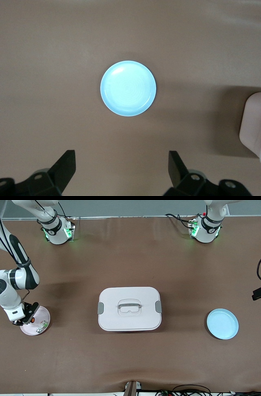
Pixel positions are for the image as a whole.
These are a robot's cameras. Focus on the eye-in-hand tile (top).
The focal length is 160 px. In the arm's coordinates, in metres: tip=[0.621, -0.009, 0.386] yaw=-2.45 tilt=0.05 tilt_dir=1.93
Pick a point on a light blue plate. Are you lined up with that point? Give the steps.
Light blue plate: pixel (128, 88)
Going straight down, the gripper lands at: (130, 102)
Gap right in the image ≈ -0.008 m
Gap up in the image ≈ 0.050 m
Image right, in the arm's axes = (cos(yaw), sin(yaw)) = (cos(-2.45), sin(-2.45)) = (-0.770, -0.638)
Image up, in the arm's axes = (-sin(yaw), cos(yaw)) = (0.638, -0.770)
Move = gap right × image right + gap up × image up = -0.008 × (-0.770, -0.638) + 0.050 × (0.638, -0.770) = (0.038, -0.033) m
Target = tip + move = (0.621, -0.009) + (0.038, -0.033) = (0.659, -0.042) m
Length of the move = √(0.038² + (-0.033)²) = 0.050 m
Lined up (within 0.02 m)? 0.050 ≥ 0.02, so no
